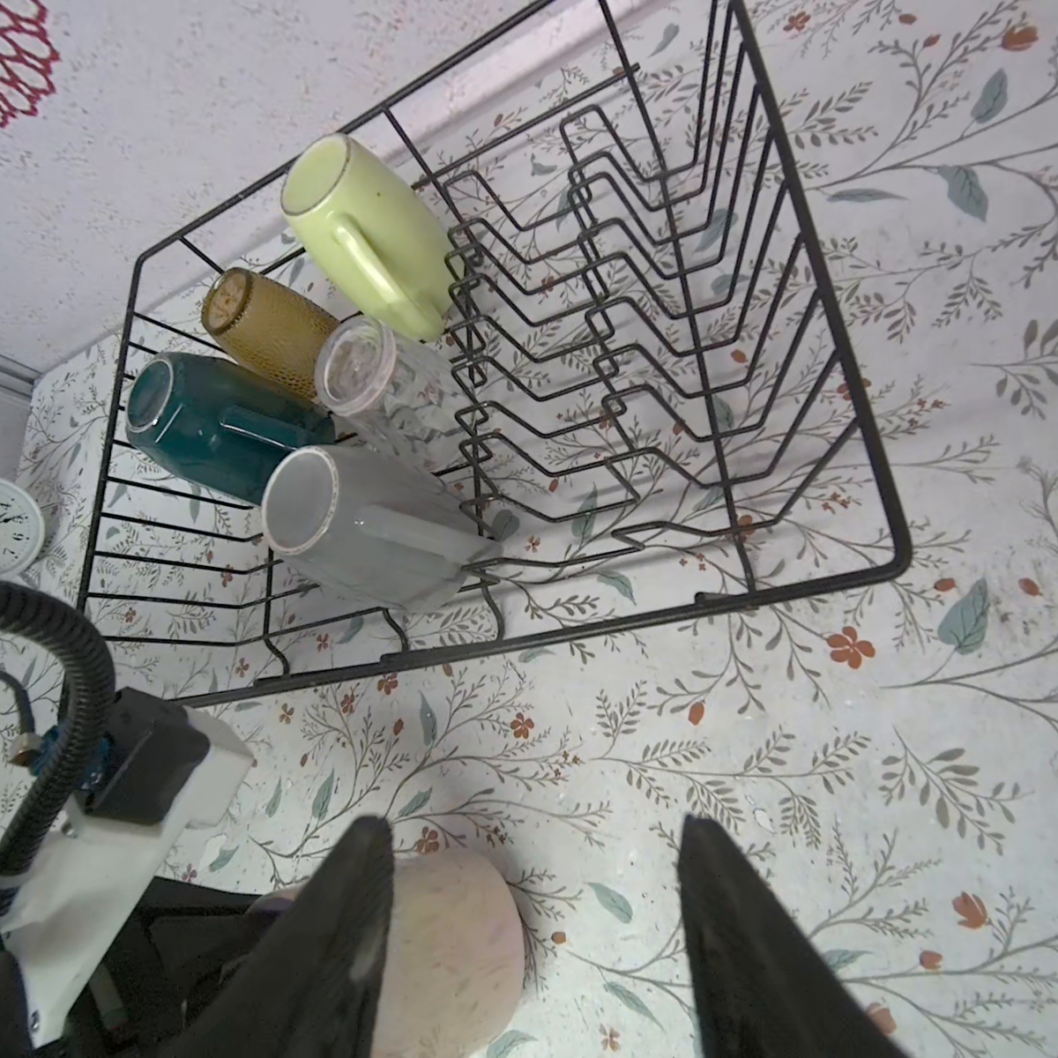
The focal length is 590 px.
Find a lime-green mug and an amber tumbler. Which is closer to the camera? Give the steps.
Lime-green mug: at (362, 222), depth ≈ 35.9 cm
Amber tumbler: at (263, 321), depth ≈ 41.8 cm
Comparison: 35.9 < 41.8
Answer: lime-green mug
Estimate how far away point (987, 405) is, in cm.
28.6
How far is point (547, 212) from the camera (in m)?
0.445
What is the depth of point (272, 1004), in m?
0.059
